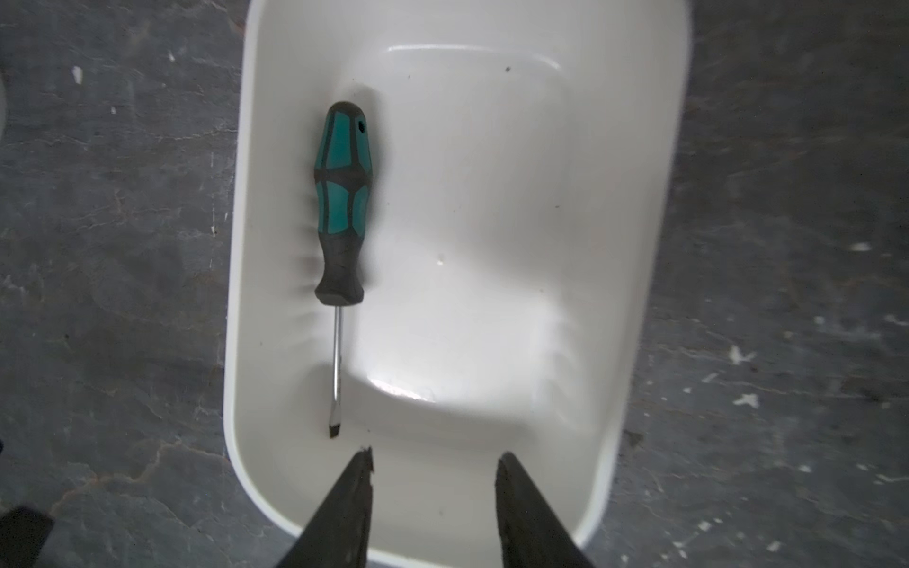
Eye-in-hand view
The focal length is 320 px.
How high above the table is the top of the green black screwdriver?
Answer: 31 millimetres.
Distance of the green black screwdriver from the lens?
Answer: 162 millimetres.
